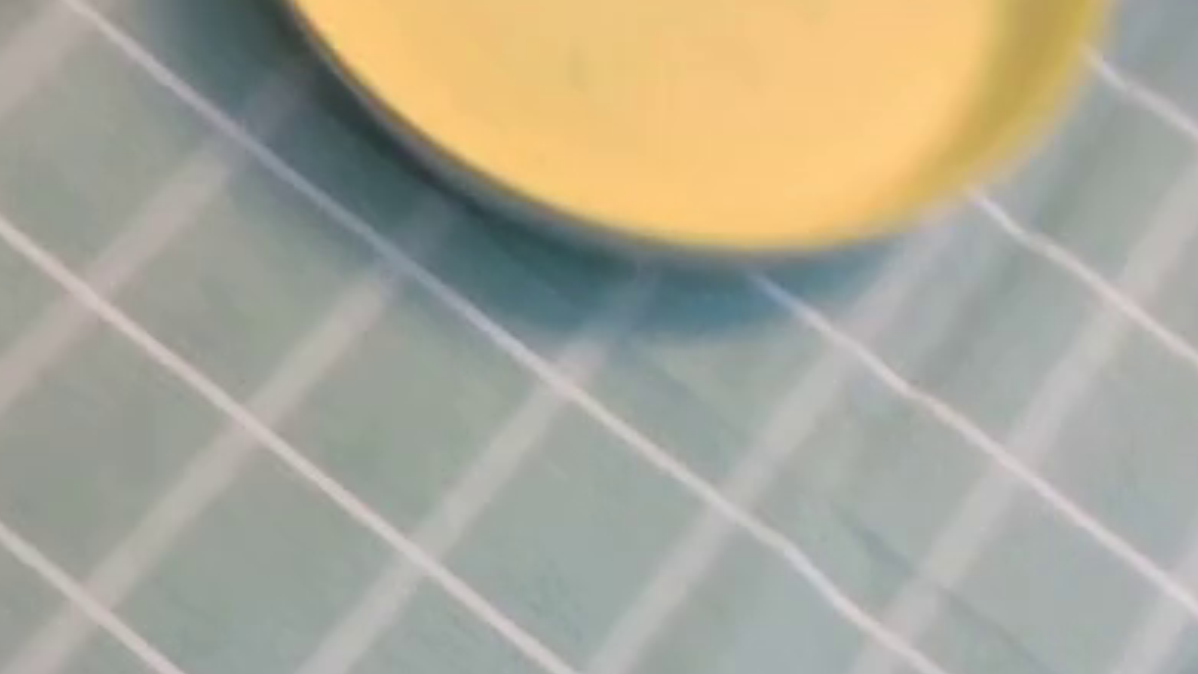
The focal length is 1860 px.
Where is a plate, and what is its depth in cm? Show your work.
Pixel: (697, 47)
Endpoints: (323, 49), (1083, 49)
Size in the image = 1083 − 323 = 760 px
Real size ≈ 16.3 cm
Depth = focal length × real size ÷ size in the image = 1860 × 16.3 ÷ 760 = 39.9 cm
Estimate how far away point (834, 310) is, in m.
0.391
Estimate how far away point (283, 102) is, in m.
0.383
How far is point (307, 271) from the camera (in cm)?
37.1
